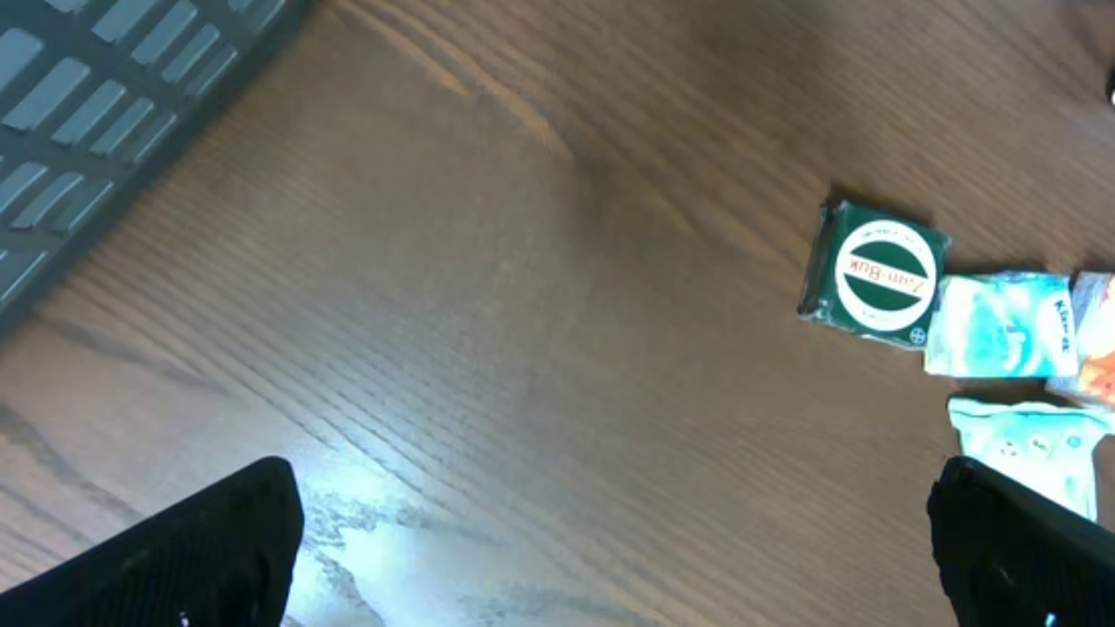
How far does the teal packet near (1001,333) extend at its longest in millimetres? Leave out the unit.
77

Confirm or deny: the teal packet near (1001,333) is wider than 100 mm. Write 1 for yes and 0 for no.
0

Width of the green packet near (876,265) please. Answer in millimetres. Leave out the unit.
64

